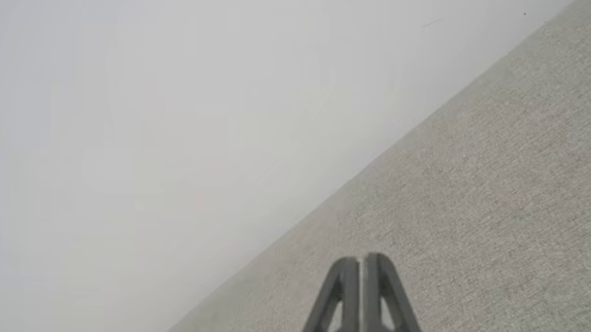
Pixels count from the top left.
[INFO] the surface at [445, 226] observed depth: 0.279 metres
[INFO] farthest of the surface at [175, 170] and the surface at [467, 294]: the surface at [175, 170]
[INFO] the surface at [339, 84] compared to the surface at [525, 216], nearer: the surface at [525, 216]
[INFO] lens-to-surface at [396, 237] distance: 0.312 metres
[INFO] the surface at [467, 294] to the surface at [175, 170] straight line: 0.385 metres
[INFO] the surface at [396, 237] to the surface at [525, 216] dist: 0.096 metres
